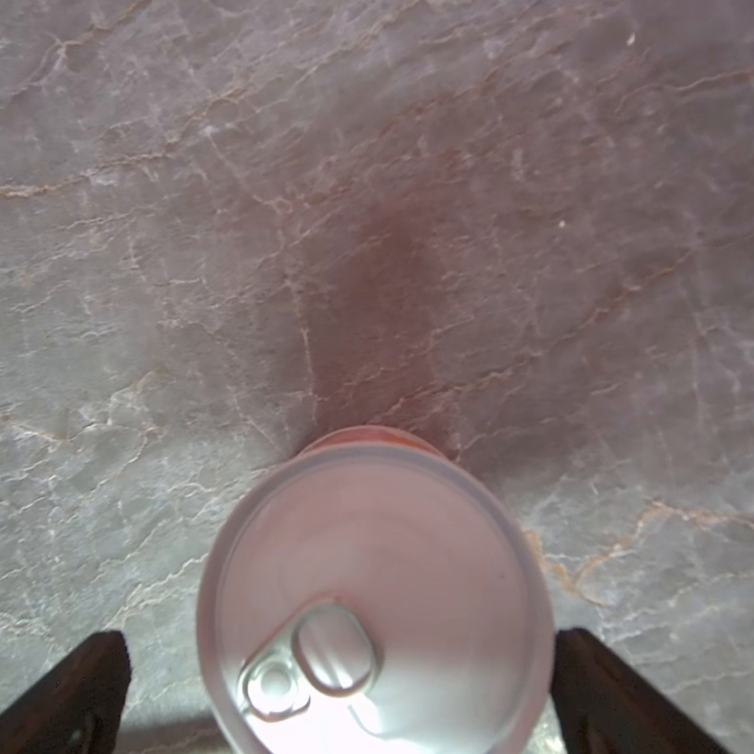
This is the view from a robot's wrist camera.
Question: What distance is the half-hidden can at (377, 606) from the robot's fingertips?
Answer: 0.5 inches

